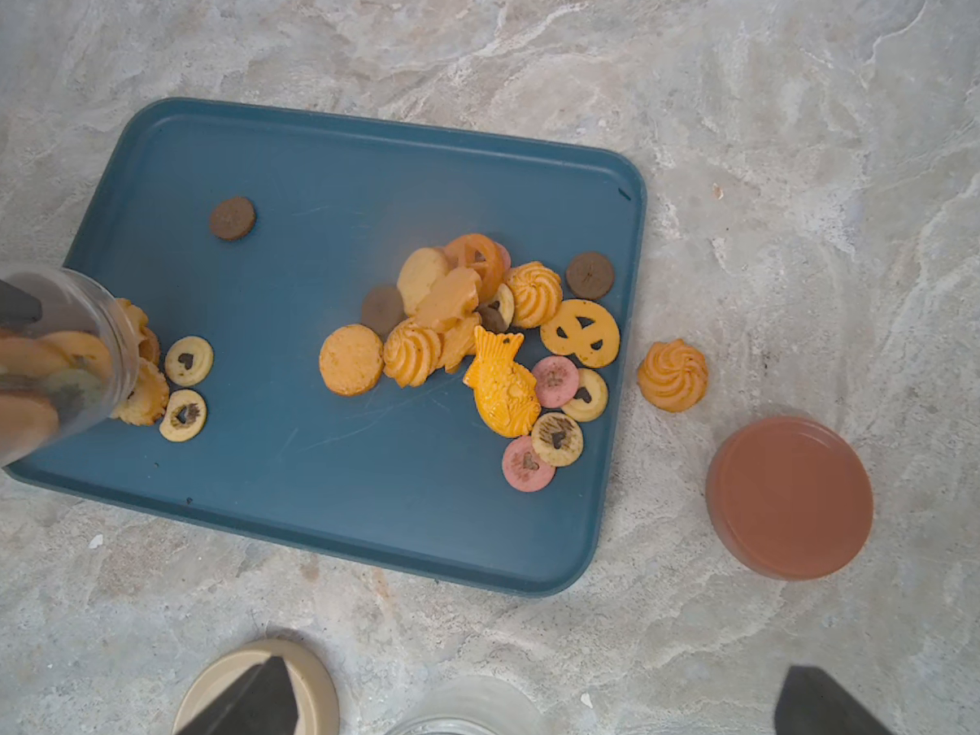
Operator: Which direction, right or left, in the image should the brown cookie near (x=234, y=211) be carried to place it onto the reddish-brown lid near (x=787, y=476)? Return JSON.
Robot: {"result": "right"}
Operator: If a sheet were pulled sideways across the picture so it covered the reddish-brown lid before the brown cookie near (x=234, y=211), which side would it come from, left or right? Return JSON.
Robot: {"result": "right"}
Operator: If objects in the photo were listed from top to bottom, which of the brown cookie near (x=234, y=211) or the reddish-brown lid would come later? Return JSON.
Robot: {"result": "the reddish-brown lid"}
